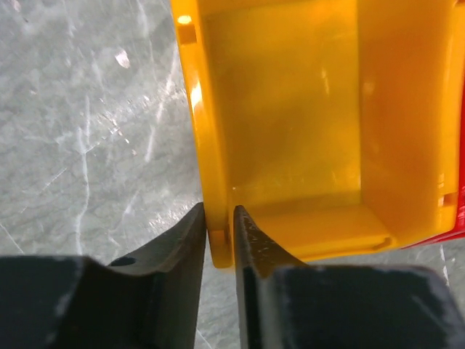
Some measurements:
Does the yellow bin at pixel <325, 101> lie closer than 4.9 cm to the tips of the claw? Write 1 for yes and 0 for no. 0
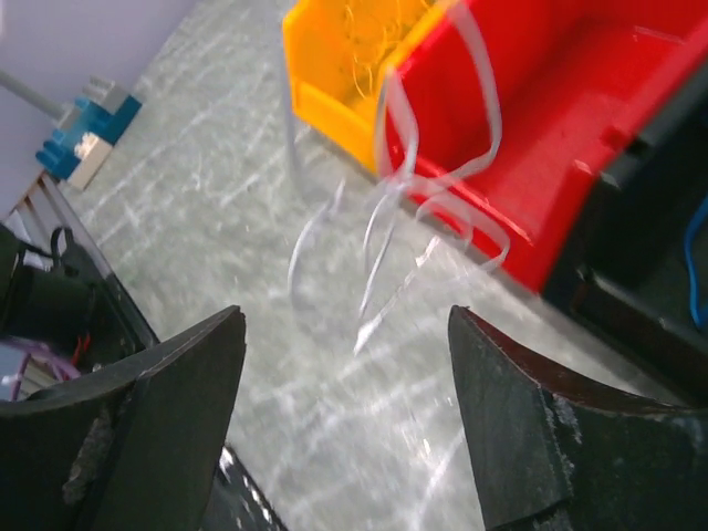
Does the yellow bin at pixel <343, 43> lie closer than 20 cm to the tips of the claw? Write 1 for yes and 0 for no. 0
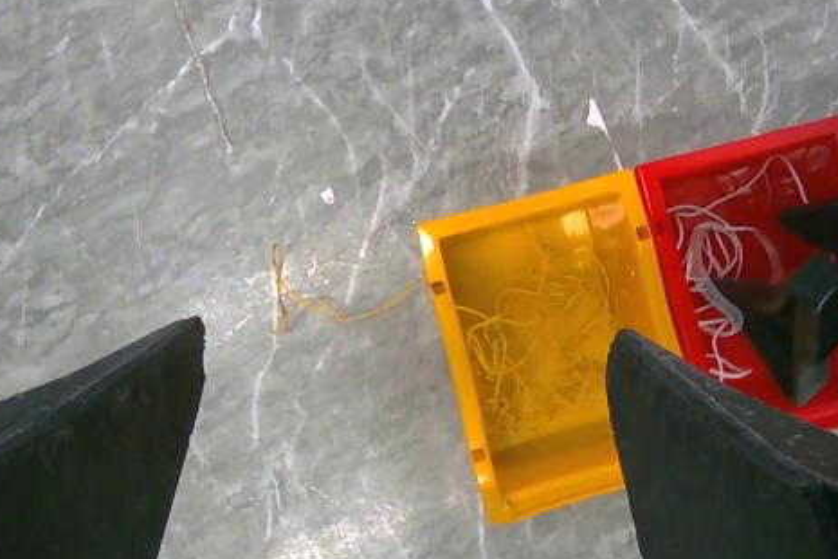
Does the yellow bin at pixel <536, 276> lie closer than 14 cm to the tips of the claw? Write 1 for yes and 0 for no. 0
